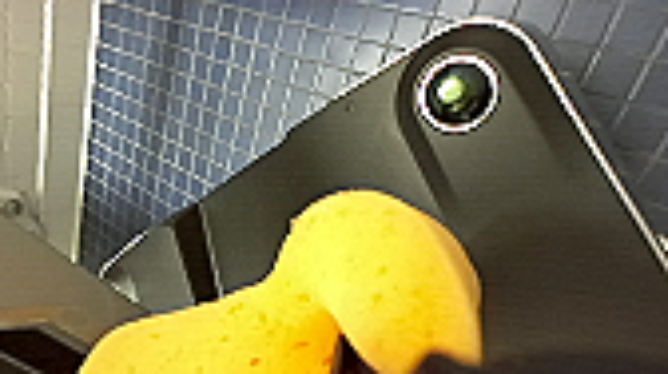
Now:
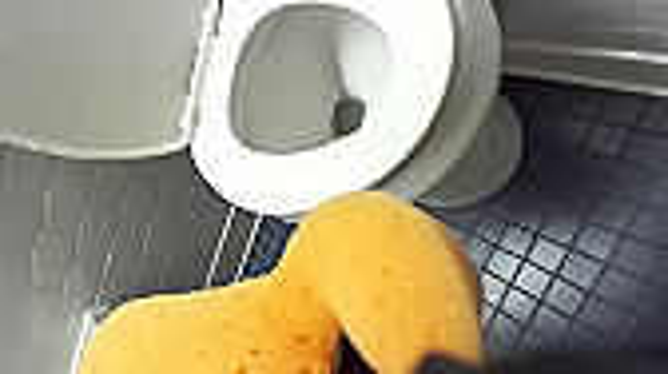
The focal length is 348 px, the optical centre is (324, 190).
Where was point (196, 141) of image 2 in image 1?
out of view
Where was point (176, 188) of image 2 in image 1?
out of view
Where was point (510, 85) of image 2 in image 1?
out of view
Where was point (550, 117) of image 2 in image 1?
out of view
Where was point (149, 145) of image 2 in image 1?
out of view
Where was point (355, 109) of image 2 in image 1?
out of view
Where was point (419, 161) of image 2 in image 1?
out of view
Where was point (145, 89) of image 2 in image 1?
out of view
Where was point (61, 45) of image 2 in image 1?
out of view
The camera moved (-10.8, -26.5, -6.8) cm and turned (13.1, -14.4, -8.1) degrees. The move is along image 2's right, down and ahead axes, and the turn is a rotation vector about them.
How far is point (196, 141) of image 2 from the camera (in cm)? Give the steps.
Same point in image 1: out of view, so can't triangulate
Depth ≈ 59.0 cm
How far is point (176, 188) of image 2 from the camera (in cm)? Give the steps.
Same point in image 1: out of view, so can't triangulate
Depth ≈ 96.9 cm
